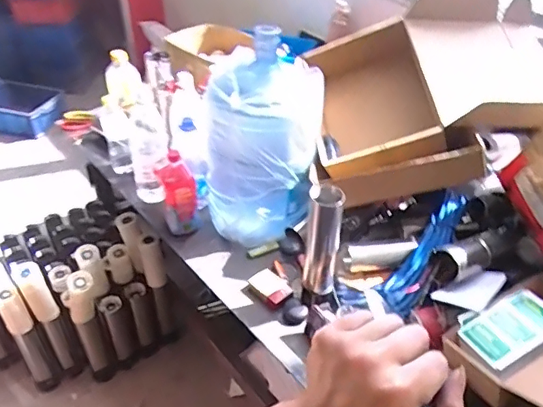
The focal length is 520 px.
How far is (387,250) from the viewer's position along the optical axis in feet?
3.780

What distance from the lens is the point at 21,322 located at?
4.717ft

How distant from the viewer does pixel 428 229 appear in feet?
3.735

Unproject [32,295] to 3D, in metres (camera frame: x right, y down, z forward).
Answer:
(-0.642, 0.246, 1.406)

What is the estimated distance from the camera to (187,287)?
2.014 metres

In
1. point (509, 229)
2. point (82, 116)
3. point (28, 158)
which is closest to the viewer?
point (509, 229)

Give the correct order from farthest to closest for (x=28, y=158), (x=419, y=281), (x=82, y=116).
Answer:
(x=28, y=158), (x=82, y=116), (x=419, y=281)

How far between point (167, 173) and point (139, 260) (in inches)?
15.42

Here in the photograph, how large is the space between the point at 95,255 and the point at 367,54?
0.929m

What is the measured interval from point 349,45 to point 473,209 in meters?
0.543

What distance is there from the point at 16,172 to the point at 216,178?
180.8 centimetres

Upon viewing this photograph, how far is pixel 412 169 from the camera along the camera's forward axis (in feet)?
3.600

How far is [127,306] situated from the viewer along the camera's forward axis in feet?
5.268

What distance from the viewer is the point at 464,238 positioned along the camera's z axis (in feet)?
3.796

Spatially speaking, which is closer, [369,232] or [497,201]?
[497,201]

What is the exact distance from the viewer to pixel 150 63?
64.67 inches

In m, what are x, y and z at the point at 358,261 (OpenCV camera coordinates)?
(0.192, 0.128, 1.152)

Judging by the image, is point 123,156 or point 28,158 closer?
point 123,156

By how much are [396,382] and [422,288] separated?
0.753 m

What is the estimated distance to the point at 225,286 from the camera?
1184 millimetres

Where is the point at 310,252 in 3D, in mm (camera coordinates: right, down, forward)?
(81, 101, 1083)

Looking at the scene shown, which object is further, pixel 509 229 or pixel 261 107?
pixel 509 229

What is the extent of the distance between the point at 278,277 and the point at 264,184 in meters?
0.218
